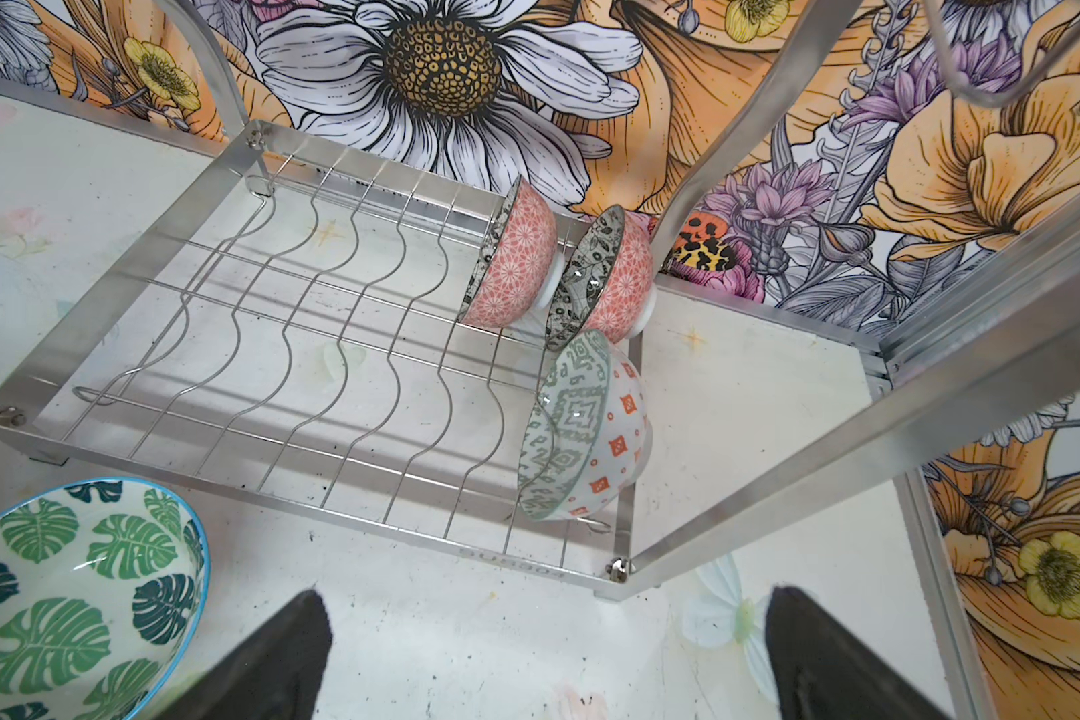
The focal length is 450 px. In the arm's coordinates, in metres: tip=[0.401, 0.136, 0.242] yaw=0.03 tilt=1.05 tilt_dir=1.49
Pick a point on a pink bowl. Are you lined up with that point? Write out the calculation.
Pink bowl: pixel (518, 249)
Going straight down, the gripper lands at: (472, 653)
Error right in the picture ≈ 0.005 m
Error up in the picture ≈ 0.215 m
Picture right, in the arm's axes = (cos(yaw), sin(yaw)) = (cos(0.03), sin(0.03)) = (1.000, 0.030)
Picture up, in the arm's axes = (-sin(yaw), cos(yaw)) = (-0.030, 1.000)
Move = error right · picture right + error up · picture up = 0.005 · (1.000, 0.030) + 0.215 · (-0.030, 1.000) = (-0.001, 0.215) m
Target = tip + move = (0.401, 0.136) + (-0.001, 0.215) = (0.400, 0.351) m
Length of the move = √((-0.001)² + 0.215²) = 0.215 m
Lined up (within 0.02 m)? 0.215 ≥ 0.02, so no
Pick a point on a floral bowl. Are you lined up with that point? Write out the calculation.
Floral bowl: pixel (63, 603)
Going straight down, the gripper lands at: (472, 653)
Error right in the picture ≈ -0.229 m
Error up in the picture ≈ 0.023 m
Picture right, in the arm's axes = (cos(yaw), sin(yaw)) = (cos(0.03), sin(0.03)) = (1.000, 0.030)
Picture up, in the arm's axes = (-sin(yaw), cos(yaw)) = (-0.030, 1.000)
Move = error right · picture right + error up · picture up = -0.229 · (1.000, 0.030) + 0.023 · (-0.030, 1.000) = (-0.230, 0.016) m
Target = tip + move = (0.401, 0.136) + (-0.230, 0.016) = (0.171, 0.152) m
Length of the move = √((-0.230)² + 0.016²) = 0.231 m
Lined up (within 0.02 m)? 0.231 ≥ 0.02, so no
